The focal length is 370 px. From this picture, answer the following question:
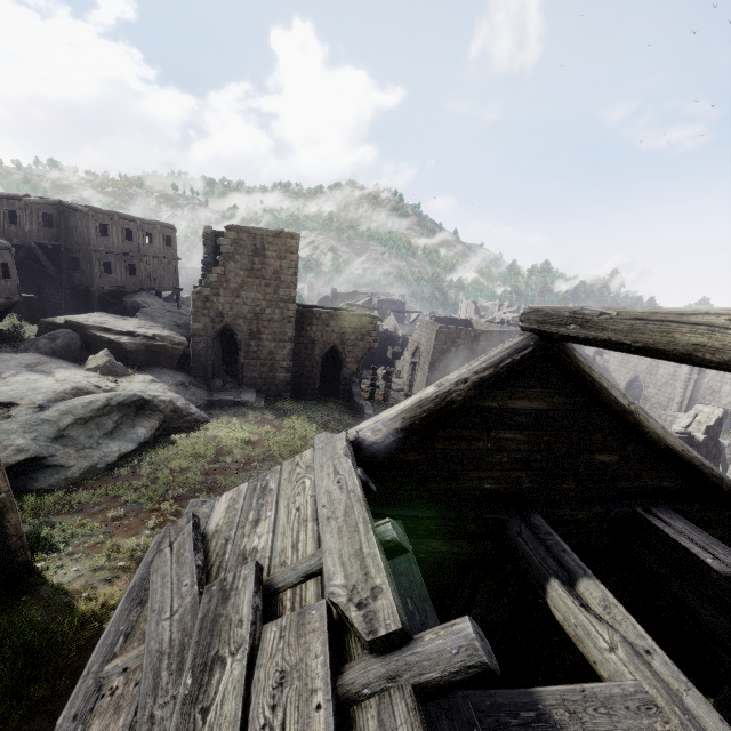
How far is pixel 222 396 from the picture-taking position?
69.3 ft

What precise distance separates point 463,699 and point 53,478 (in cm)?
1324

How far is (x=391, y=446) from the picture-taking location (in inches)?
188

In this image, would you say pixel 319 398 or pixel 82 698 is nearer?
pixel 82 698

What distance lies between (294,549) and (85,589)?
7.11m

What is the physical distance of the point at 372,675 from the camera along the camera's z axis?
6.33 ft

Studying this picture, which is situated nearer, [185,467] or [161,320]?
[185,467]

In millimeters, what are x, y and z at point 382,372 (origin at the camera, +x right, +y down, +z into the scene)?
(1756, 787, 38750)

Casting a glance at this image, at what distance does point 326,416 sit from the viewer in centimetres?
2136

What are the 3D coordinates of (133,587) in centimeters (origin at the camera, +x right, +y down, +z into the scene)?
(-220, 210, 346)

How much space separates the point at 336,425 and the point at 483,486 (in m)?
16.1

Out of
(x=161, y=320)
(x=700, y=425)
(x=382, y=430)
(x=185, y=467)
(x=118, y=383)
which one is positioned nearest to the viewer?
(x=382, y=430)

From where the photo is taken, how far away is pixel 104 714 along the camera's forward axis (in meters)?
2.47

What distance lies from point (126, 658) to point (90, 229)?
105 ft

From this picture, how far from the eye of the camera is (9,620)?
605cm

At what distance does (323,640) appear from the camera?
2115 mm

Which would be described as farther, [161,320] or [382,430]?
[161,320]

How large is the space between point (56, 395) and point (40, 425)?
86.3 inches

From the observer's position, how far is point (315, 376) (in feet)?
83.2

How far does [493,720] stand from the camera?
2.64 meters

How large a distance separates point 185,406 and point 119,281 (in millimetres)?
18441

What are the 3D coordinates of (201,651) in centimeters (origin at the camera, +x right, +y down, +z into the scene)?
(-102, 178, 228)

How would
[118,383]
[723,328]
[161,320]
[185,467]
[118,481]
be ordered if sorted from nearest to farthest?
[723,328] < [118,481] < [185,467] < [118,383] < [161,320]
